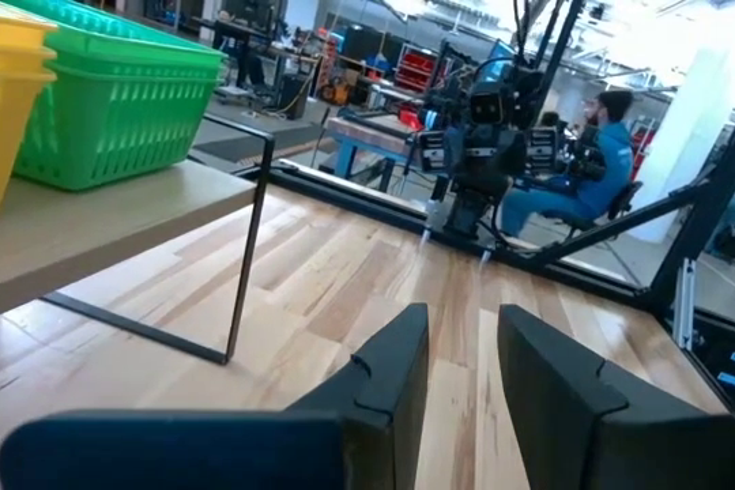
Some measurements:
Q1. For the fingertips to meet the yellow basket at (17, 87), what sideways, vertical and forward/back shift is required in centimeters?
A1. 14.2 cm left, 5.6 cm up, 5.2 cm forward

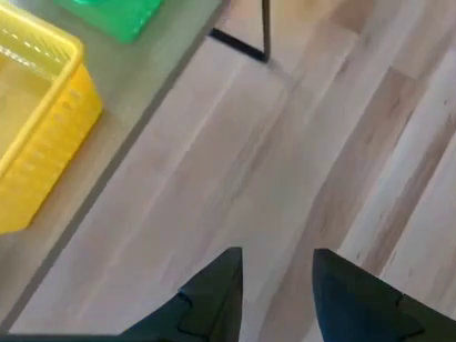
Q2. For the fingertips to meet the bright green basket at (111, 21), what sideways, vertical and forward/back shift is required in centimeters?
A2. 9.7 cm left, 8.6 cm up, 15.0 cm forward

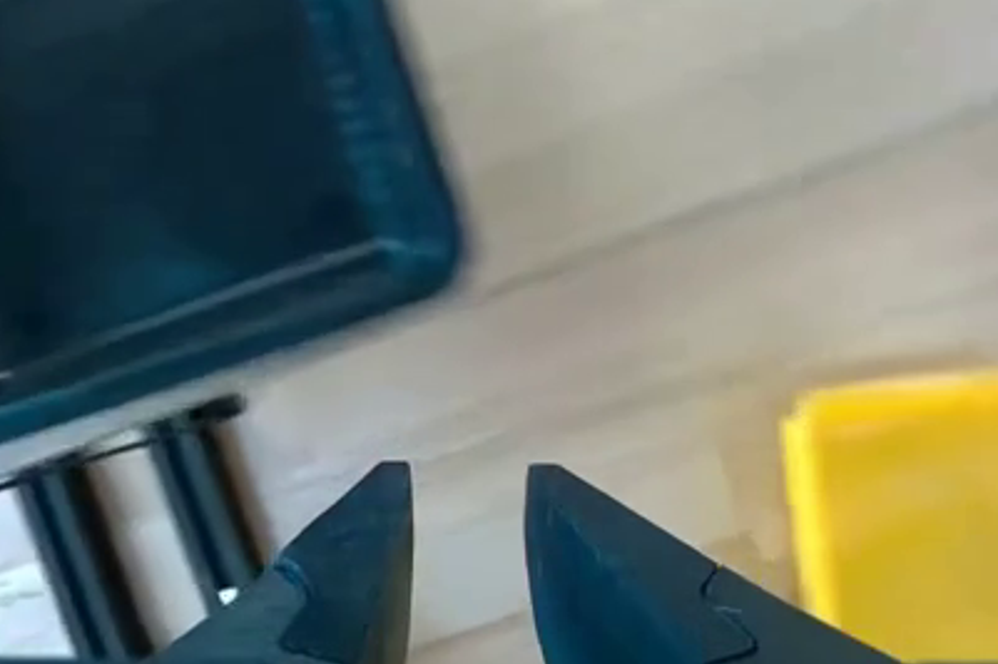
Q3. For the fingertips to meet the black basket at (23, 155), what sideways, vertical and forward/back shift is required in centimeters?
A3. 15.9 cm left, 2.5 cm up, 21.9 cm forward

